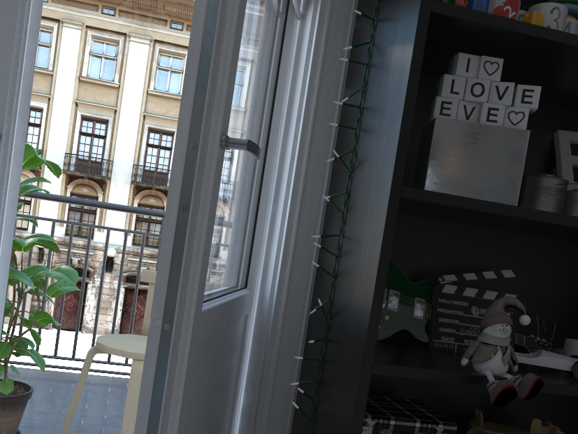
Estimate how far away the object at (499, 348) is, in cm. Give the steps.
Opposite edges: (503, 296), (525, 400)
True size ≈ 18.6 cm
Size in pixels = √((525 - 503)² + (400 - 296)²) = 106 px
Focal length ≈ 620 px
Distance from the camera = focal length × true size / size in pixels = 620 × 18.6 / 106 = 108.8 cm
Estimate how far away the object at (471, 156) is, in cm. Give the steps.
Opposite edges: (418, 150), (524, 167)
True size ≈ 20.1 cm
Size in pixels = √((524 - 418)² + (167 - 150)²) = 107 px
Distance from the camera = focal length × true size / size in pixels = 620 × 20.1 / 107 = 116.5 cm
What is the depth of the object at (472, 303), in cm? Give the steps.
Opposite edges: (432, 297), (516, 297)
True size ≈ 18.3 cm
Size in pixels = 516 - 432 = 84 px
Distance from the camera = focal length × true size / size in pixels = 620 × 18.3 / 84 = 135.1 cm
